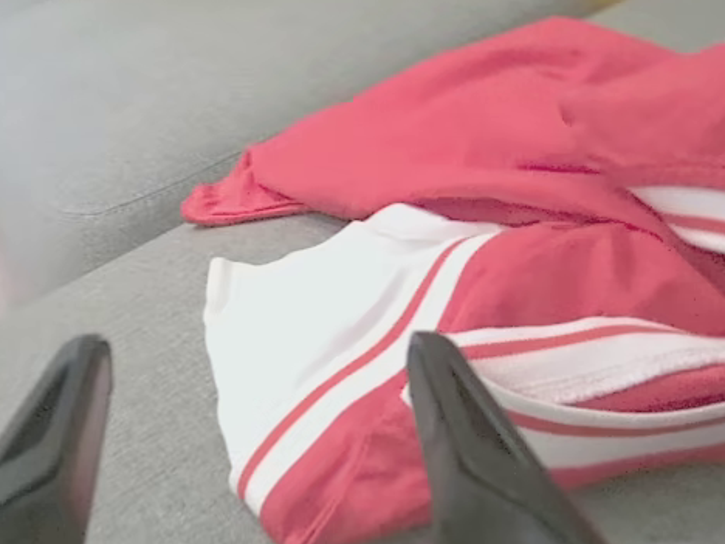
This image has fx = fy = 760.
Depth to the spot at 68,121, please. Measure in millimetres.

664

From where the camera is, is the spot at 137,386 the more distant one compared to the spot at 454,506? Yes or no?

Yes.

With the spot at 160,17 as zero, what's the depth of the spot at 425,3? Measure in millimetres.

-177

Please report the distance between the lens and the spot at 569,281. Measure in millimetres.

207

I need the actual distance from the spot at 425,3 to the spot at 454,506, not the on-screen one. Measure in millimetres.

679

